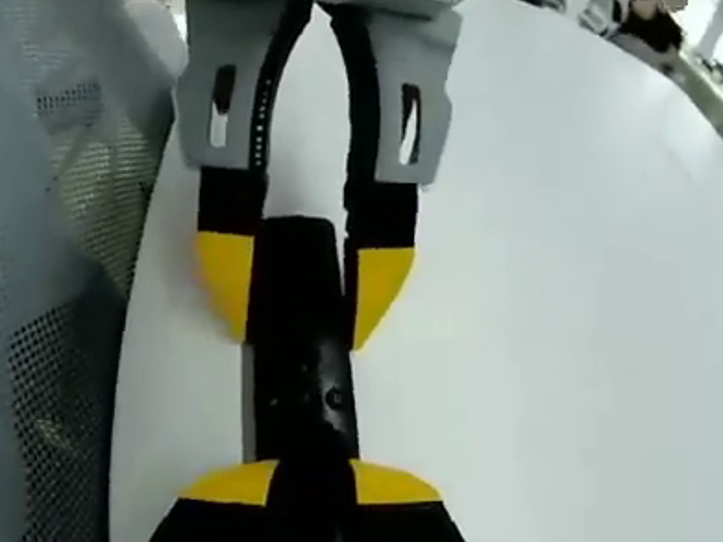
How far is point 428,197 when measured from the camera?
0.731 ft

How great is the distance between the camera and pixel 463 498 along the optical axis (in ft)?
0.458

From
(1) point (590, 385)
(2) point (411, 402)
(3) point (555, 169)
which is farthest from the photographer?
(3) point (555, 169)

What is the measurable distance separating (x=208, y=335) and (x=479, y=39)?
17.56 inches

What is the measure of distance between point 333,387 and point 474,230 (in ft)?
0.419

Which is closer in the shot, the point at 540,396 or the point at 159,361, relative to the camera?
the point at 159,361

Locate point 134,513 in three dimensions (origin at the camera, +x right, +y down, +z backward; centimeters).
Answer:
(-8.2, 9.3, -10.7)

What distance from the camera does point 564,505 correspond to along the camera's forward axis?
0.471 ft

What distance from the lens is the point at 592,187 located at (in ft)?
0.910

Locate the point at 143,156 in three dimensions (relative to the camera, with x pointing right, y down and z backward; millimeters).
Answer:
(-139, -75, -215)

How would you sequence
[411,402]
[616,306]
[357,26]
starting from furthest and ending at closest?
[616,306] > [411,402] > [357,26]

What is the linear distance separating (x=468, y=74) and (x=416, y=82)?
0.261 metres

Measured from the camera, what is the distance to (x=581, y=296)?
21.1cm

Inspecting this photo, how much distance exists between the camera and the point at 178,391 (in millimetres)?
137

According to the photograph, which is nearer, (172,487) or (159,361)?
(172,487)

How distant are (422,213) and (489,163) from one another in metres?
0.081

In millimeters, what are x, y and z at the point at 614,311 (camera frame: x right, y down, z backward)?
(165, 26, -212)

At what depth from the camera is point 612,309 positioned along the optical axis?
21.3 centimetres

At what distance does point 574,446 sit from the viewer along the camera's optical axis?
0.160 metres

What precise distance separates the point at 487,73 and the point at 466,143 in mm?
144

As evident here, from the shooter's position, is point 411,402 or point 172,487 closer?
point 172,487

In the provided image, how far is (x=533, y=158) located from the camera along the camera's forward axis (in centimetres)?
27.4

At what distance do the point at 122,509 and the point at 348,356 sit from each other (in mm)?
110
